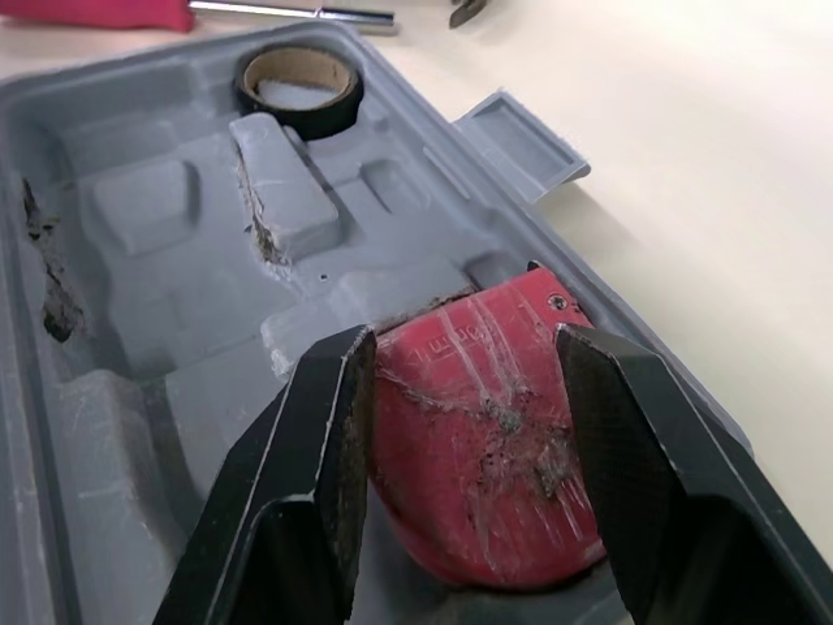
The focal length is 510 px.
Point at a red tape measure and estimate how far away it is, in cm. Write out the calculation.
Pixel: (488, 417)
Endpoints: (475, 293), (492, 586)
Size in the image = √((492 − 475)² + (586 − 293)²) = 293 px
Actual size ≈ 6.0 cm
Depth = focal length × actual size / size in the image = 510 × 6.0 / 293 = 10.4 cm
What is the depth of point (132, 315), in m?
0.123
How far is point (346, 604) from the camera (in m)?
0.075
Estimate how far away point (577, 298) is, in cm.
12.3
